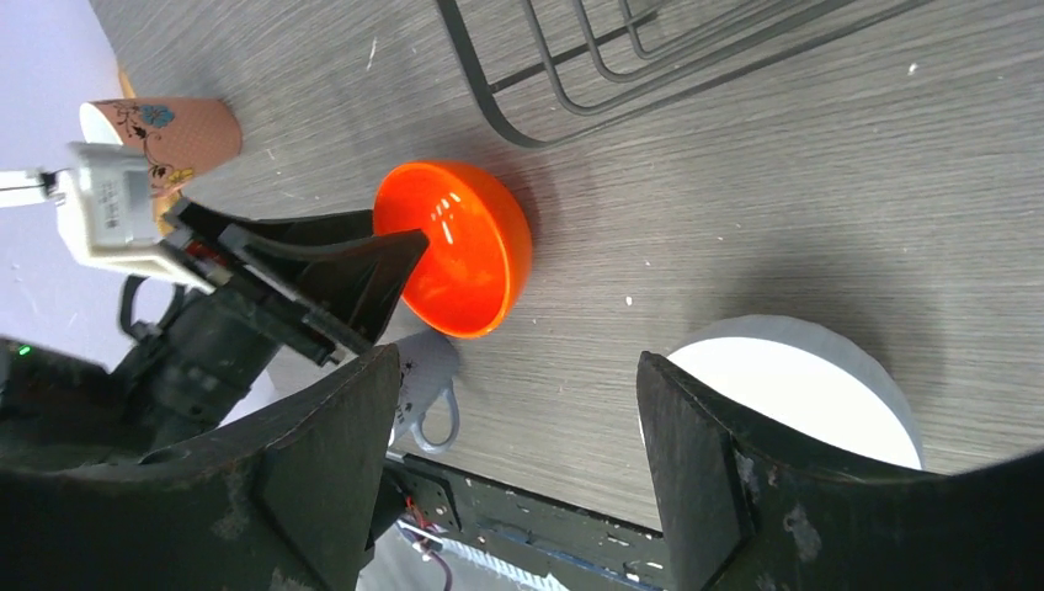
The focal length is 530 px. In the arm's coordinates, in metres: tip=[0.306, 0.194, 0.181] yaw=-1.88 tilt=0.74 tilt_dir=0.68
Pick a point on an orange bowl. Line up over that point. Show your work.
Orange bowl: at (458, 187)
Spot straight below the gripper: (721, 205)
Offset right in the picture ≈ -0.125 m
Offset up in the picture ≈ -0.002 m
Picture right, in the arm's axes = (cos(yaw), sin(yaw)) = (cos(-1.88), sin(-1.88)) = (-0.304, -0.953)
Picture up, in the arm's axes = (-sin(yaw), cos(yaw)) = (0.953, -0.304)
Move = offset right × picture right + offset up × picture up = -0.125 × (-0.304, -0.953) + (-0.002) × (0.953, -0.304) = (0.036, 0.120) m
Goal = tip + move = (0.306, 0.194) + (0.036, 0.120) = (0.342, 0.314) m
Distance to move = √(0.036² + 0.120²) = 0.125 m
Already lined up (within 0.02 m)? 0.125 ≥ 0.02, so no
